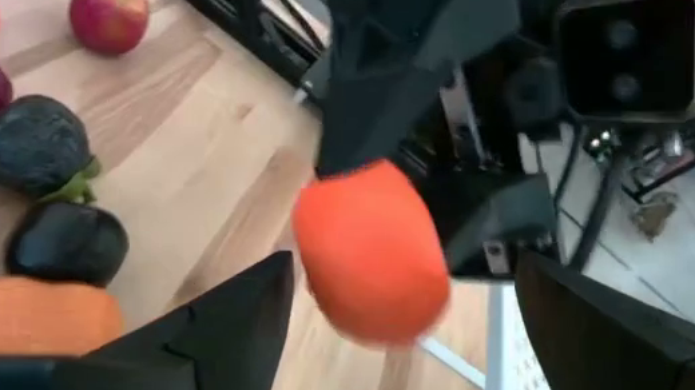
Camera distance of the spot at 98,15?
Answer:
34.0 centimetres
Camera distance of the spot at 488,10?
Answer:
11.8 centimetres
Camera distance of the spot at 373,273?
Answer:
8.6 centimetres
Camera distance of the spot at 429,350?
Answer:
40.1 centimetres
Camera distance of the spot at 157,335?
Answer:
6.5 centimetres
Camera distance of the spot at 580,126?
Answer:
15.8 centimetres
